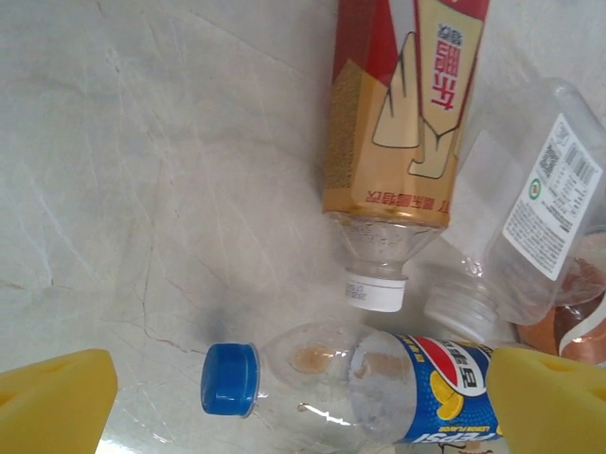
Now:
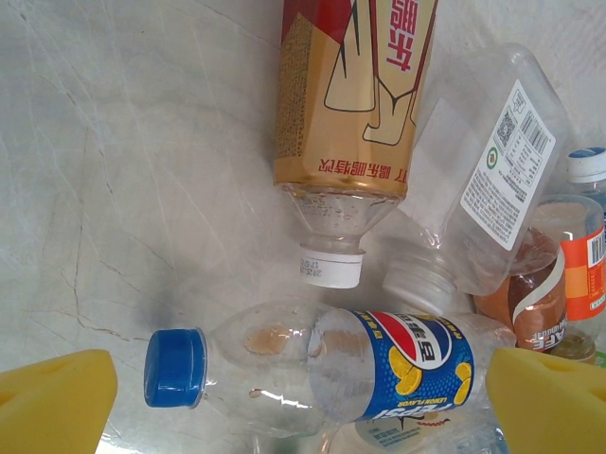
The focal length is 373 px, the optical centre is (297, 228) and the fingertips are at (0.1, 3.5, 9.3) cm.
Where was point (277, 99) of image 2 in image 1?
[327, 134]
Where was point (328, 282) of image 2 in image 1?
[371, 305]
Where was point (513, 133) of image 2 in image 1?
[557, 165]
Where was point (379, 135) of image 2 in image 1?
[423, 169]
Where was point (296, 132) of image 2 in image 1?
[346, 166]
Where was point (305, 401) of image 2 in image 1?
[348, 419]
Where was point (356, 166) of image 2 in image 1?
[401, 198]
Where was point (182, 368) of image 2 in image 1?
[237, 380]
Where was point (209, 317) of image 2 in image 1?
[259, 334]
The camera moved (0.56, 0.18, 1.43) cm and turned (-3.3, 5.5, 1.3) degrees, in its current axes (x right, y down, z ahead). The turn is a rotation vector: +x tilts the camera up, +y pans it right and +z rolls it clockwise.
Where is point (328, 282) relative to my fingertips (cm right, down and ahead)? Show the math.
In image 1: (371, 305)
Lens distortion: small
With the camera's turn undone = (371, 305) rotated by (3.3, -5.5, -1.3) degrees = (335, 281)
Parallax in x = 335 - 328 = 7 px, too small to triangulate
Depth by eye: about 17.4 cm
Right of the camera = (x - centre x) * depth / focal length = (328 - 297) * 17.4 / 373 = 1.4 cm
Down from the camera = (y - centre y) * depth / focal length = (282 - 228) * 17.4 / 373 = 2.5 cm
Offset = (right, down, depth) - fingertips = (1.4, 2.5, 17.4) - (0.1, 3.5, 9.3) = (1.3, -1.0, 8.1) cm
Would the fingertips close on that exact spot? no
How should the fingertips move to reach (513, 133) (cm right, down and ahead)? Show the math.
In image 1: (557, 165)
Lens distortion: small
With the camera's turn undone = (557, 165) rotated by (3.3, -5.5, -1.3) degrees = (508, 142)
Parallax in y = 142 - 133 = 9 px, too small to triangulate
Depth by eye: about 22.1 cm
Right of the camera: about 13.0 cm
Down from the camera: about -5.7 cm
Offset = (right, down, depth) - fingertips = (13.0, -5.7, 22.1) - (0.1, 3.5, 9.3) = (12.9, -9.2, 12.8) cm
Would the fingertips close on that exact spot? no
